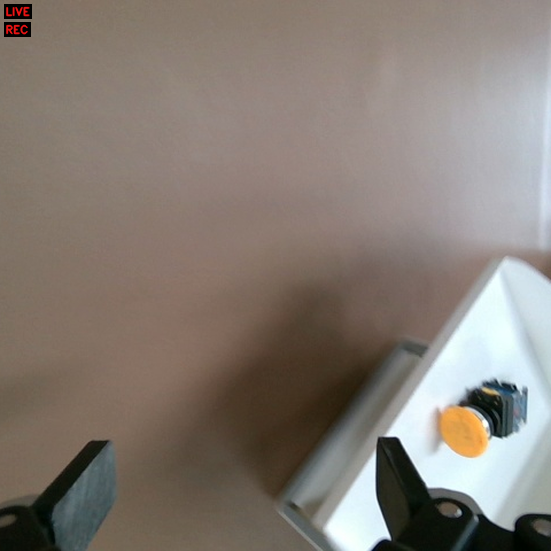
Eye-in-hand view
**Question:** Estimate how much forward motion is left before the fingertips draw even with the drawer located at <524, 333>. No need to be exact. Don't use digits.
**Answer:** thirty-two centimetres

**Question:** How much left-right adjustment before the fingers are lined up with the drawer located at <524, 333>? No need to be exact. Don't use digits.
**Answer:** twenty-eight centimetres right

